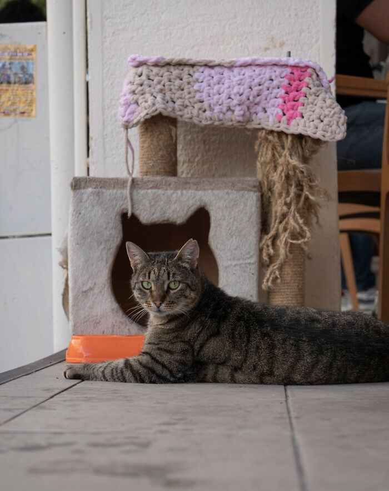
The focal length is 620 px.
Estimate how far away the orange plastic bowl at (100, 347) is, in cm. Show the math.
Edge pixels: (67, 349), (142, 347)
Physical span ≈ 27.9 cm
Span in the image = √((142 - 67)² + (349 - 347)²) = 75 px
Distance = focal length · physical span / span in the image = 620 · 27.9 / 75 = 230.6 cm
